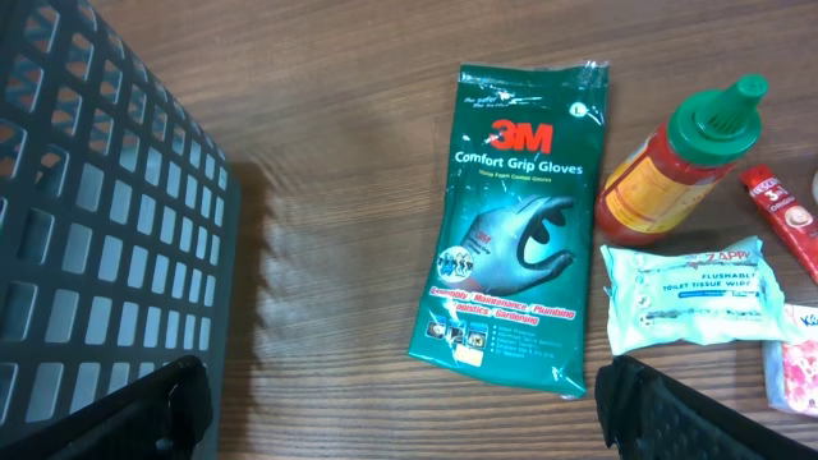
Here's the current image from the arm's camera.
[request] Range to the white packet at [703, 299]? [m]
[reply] Its depth is about 0.297m.
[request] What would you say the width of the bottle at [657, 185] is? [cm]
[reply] Somewhere near 4.8cm.
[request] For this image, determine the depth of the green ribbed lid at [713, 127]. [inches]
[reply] The green ribbed lid at [713, 127] sits about 8.4in away.
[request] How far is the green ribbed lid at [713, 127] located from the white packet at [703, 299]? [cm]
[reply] About 14.4cm.
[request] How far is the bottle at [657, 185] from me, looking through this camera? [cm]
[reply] About 25.9cm from the camera.
